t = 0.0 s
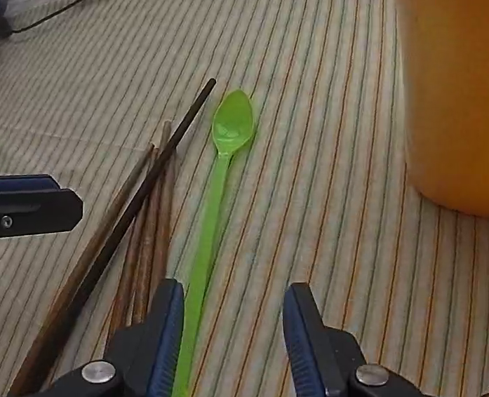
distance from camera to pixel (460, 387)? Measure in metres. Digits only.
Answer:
0.15
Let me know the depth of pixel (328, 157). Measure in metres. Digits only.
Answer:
0.21
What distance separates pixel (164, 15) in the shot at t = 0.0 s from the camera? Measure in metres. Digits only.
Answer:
0.31
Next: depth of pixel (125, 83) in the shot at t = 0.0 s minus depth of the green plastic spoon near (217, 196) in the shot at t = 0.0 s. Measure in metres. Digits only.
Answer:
0.07
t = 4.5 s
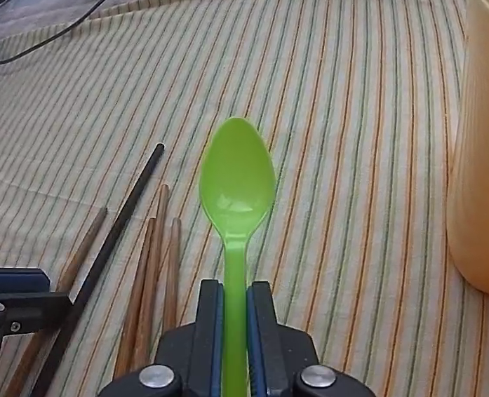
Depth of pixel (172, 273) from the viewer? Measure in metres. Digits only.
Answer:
0.19
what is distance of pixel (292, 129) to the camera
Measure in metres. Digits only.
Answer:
0.22
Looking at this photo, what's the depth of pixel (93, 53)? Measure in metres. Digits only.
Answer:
0.31
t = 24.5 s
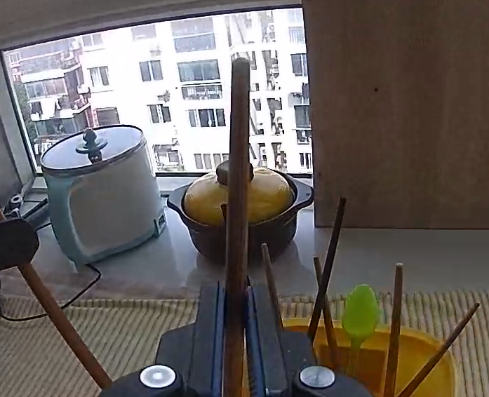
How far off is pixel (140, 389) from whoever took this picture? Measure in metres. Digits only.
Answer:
0.07
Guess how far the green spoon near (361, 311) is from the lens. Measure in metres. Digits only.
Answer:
0.27
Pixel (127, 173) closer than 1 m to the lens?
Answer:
yes
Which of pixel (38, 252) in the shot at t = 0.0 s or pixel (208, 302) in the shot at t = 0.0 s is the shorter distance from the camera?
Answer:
pixel (208, 302) in the shot at t = 0.0 s
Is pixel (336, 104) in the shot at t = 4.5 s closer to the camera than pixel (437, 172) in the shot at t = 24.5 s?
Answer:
yes
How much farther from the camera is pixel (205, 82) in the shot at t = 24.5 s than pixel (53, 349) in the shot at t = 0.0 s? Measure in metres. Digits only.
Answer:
0.50
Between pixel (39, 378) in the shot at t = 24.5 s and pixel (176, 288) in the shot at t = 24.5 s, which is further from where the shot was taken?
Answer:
pixel (176, 288) in the shot at t = 24.5 s
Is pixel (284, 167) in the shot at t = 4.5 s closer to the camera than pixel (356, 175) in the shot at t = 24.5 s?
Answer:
yes
